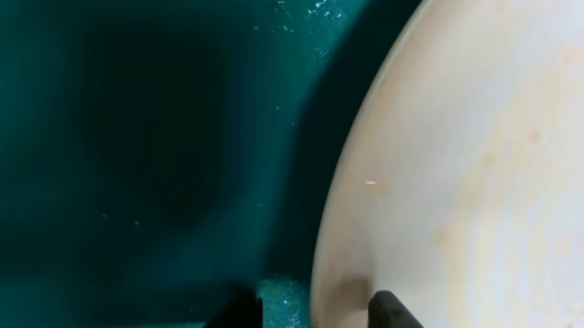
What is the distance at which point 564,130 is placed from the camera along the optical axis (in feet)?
0.331

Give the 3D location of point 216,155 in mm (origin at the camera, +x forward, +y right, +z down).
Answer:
(89, -15, -2)

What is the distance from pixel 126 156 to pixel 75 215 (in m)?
0.016

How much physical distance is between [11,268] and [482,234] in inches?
4.09

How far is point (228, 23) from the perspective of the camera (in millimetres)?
82

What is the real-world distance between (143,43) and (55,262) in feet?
0.156

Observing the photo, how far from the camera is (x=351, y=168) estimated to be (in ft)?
0.309

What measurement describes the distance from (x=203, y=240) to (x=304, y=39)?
0.047 m

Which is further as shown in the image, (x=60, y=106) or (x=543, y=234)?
(x=543, y=234)

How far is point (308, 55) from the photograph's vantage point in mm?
86

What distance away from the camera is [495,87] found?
9.6 cm

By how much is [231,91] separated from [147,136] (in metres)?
0.019

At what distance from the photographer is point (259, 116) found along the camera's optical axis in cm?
8.8

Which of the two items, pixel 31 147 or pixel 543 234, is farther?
pixel 543 234

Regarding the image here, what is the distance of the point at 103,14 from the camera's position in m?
0.079

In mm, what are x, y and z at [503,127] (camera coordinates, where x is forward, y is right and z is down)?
(98, 49, -9)

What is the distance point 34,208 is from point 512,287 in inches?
4.43

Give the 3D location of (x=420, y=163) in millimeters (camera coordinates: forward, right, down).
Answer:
(97, 29, 0)

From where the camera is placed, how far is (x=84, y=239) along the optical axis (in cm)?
8.9

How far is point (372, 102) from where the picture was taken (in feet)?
0.300
